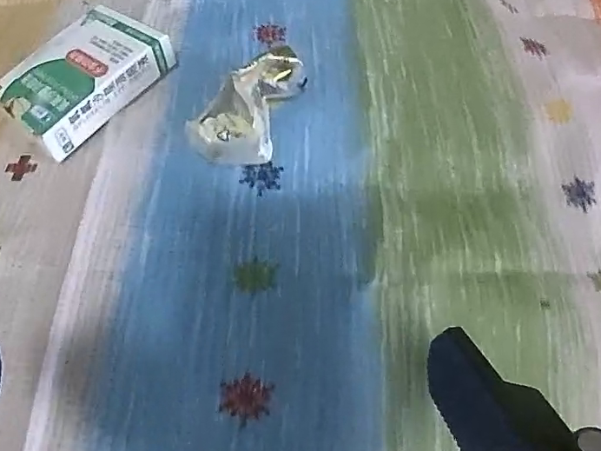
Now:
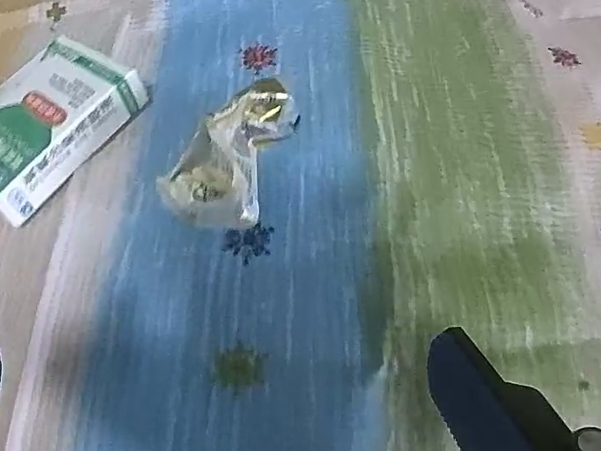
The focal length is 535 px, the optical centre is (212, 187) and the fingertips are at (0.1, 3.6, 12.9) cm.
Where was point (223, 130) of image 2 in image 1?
[244, 84]
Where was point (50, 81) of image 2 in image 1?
[91, 41]
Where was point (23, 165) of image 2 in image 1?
[68, 108]
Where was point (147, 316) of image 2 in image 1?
[175, 233]
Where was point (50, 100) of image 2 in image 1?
[92, 56]
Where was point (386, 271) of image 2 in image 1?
[377, 207]
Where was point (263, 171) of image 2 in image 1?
[274, 123]
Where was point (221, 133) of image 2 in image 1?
[243, 86]
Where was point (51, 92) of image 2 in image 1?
[93, 50]
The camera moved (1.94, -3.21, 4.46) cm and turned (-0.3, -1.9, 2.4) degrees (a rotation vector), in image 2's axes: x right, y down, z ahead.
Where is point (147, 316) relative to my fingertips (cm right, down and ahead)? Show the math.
Same point in image 1: (175, 233)
Lens distortion: small
With the camera's turn undone = (175, 233) rotated by (0.3, 1.9, -2.4) degrees = (195, 231)
Parallax in y = 231 - 316 = -85 px
Pixels from centre = 231 - 187 = 44 px
Depth = (focal length * move down - pixels from centre * move ahead) / parallax = (535 * (-3.21) - 44 * 4.46) / (-85) = (-1717.35 - 196.24) / (-85) = -1913.59 / (-85) = 22.5 cm
Right of the camera ~ -2.8 cm
Down from the camera ~ 5.6 cm
From the fingertips = (right, down, depth) - fingertips = (-2.8, 5.6, 22.5) - (0.1, 3.6, 12.9) = (-2.9, 2.0, 9.6) cm
Would the fingertips close on that exact spot? no
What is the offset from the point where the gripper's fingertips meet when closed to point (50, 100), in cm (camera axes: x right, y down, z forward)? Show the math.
Same point in image 1: (92, 56)
Lens distortion: small
With the camera's turn undone = (92, 56) rotated by (0.3, 1.9, -2.4) degrees = (105, 59)
Parallax in x = 105 - 50 = 55 px
Pixels from centre = 105 - 212 = -107 px
Depth = (focal length * move right - pixels from centre * move ahead) / parallax = (535 * 1.94 - (-107) * 4.46) / 55 = (1037.9 - (-477.22)) / 55 = 1515.12 / 55 = 27.5 cm
Right of the camera ~ -8.7 cm
Down from the camera ~ -4.7 cm
From the fingertips = (right, down, depth) - fingertips = (-8.7, -4.7, 27.5) - (0.1, 3.6, 12.9) = (-8.8, -8.3, 14.6) cm
Would the fingertips close on that exact spot? no
